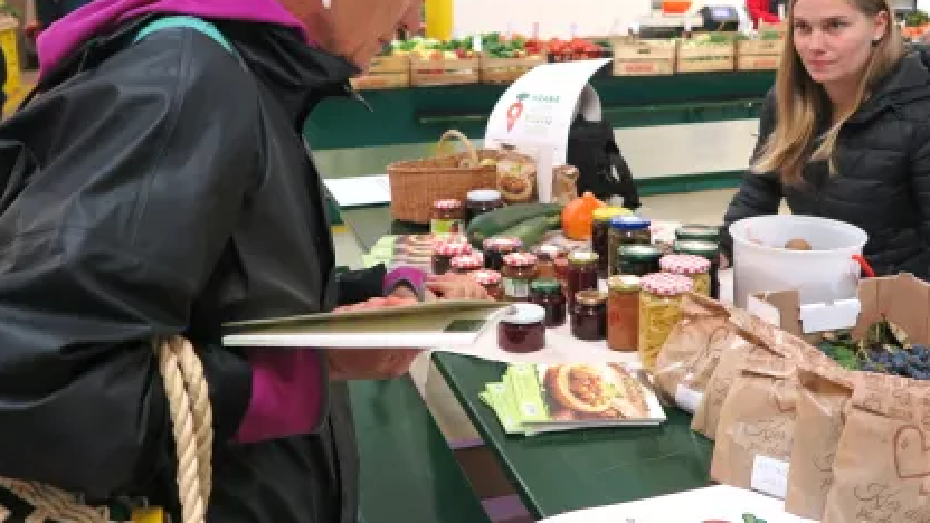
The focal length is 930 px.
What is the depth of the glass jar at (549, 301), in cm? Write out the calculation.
Edges: (548, 277), (548, 326)
Real size ≈ 9.9 cm
Size in the image = 326 - 277 = 49 px
Depth = focal length * real size / size in the image = 930 * 9.9 / 49 = 187.9 cm
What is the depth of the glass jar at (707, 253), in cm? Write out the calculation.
Edges: (673, 242), (718, 297)
Real size ≈ 14.0 cm
Size in the image = sqrt((718 - 673)^2 + (297 - 242)^2) = 71 px
Depth = focal length * real size / size in the image = 930 * 14.0 / 71 = 183.4 cm
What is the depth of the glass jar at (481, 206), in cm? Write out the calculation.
Edges: (464, 215), (502, 195)
Real size ≈ 11.7 cm
Size in the image = sqrt((502 - 464)^2 + (215 - 195)^2) = 43 px
Depth = focal length * real size / size in the image = 930 * 11.7 / 43 = 253.0 cm
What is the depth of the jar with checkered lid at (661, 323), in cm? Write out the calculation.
Edges: (688, 277), (643, 367)
Real size ≈ 17.2 cm
Size in the image = sqrt((688 - 643)^2 + (367 - 277)^2) = 101 px
Depth = focal length * real size / size in the image = 930 * 17.2 / 101 = 158.4 cm
